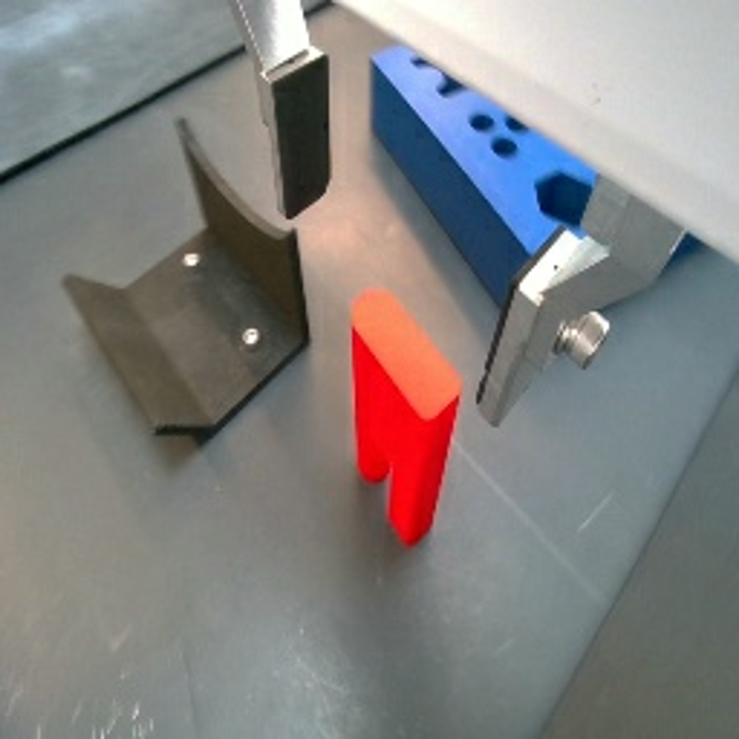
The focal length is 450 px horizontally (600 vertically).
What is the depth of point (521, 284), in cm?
10.8
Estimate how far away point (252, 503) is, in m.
0.26
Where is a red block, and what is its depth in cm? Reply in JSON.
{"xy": [405, 394], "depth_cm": 16.9}
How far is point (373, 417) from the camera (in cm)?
20.7
